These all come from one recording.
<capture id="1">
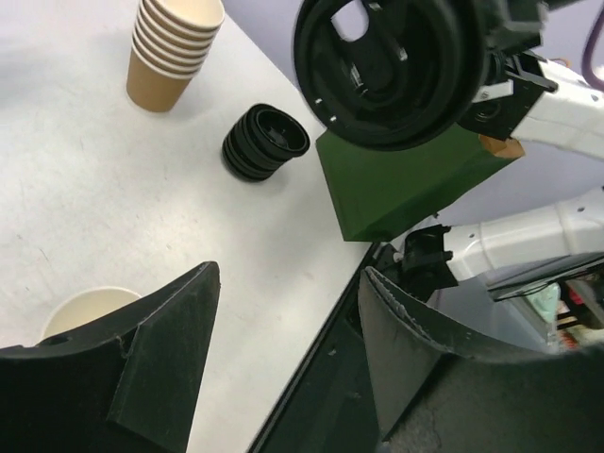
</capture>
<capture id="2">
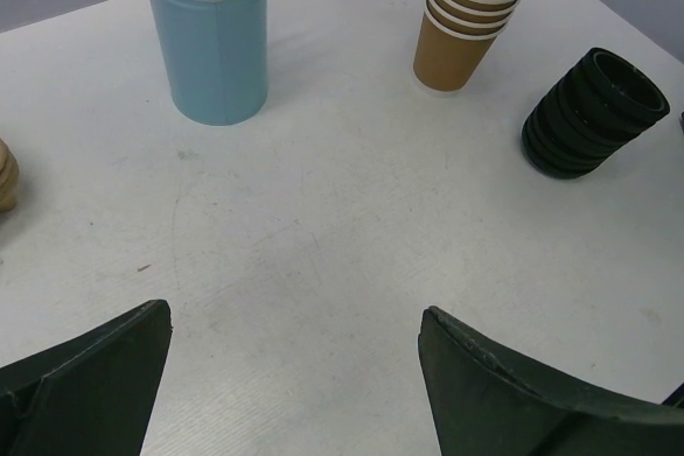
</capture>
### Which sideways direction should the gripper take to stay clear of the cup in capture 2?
right

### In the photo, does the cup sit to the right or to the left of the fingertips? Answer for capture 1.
left

